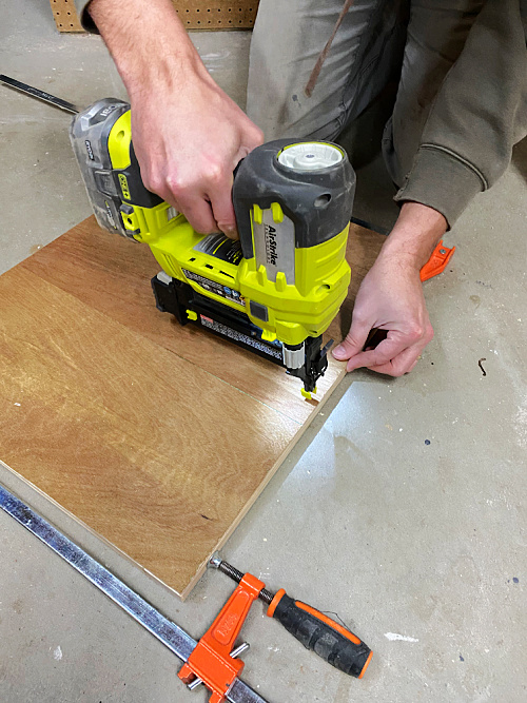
Seen from the camera, the plywood panel at pixel (134, 308) lies at a depth of 71 centimetres.
